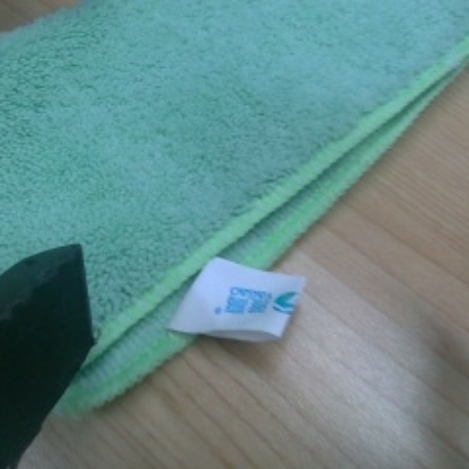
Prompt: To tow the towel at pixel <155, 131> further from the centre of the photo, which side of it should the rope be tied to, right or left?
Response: left

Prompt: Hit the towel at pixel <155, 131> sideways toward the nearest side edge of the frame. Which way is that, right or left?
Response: left

